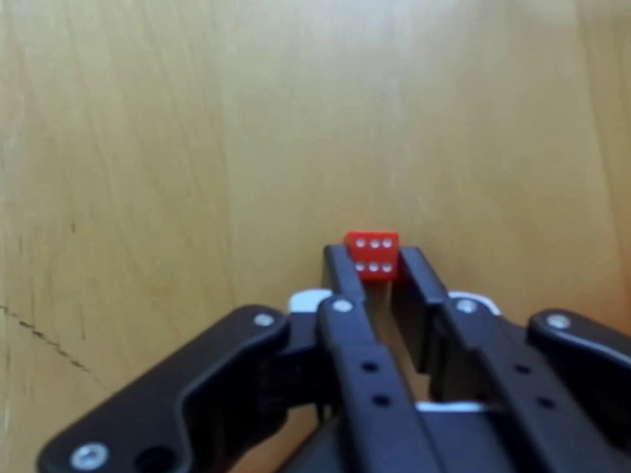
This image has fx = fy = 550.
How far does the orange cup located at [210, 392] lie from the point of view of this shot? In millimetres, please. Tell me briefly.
I don't see an orange cup.

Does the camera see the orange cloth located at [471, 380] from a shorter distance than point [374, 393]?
I can't find the orange cloth in this picture.

Locate the red dice with one point.
[374, 256]

